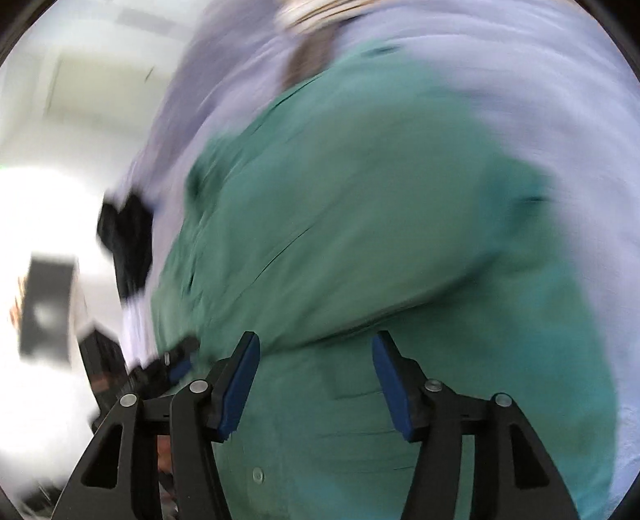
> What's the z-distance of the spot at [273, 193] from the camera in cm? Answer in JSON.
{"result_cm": 21.6}
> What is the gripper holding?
The gripper's jaws are open and don't appear to be holding anything.
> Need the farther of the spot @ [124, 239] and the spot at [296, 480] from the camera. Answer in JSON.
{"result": "spot @ [124, 239]"}
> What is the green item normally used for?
It looks like a shirt, which is worn on the upper body.
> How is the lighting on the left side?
Very bright and overexposed.
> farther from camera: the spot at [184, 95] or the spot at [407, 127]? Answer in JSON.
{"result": "spot at [184, 95]"}
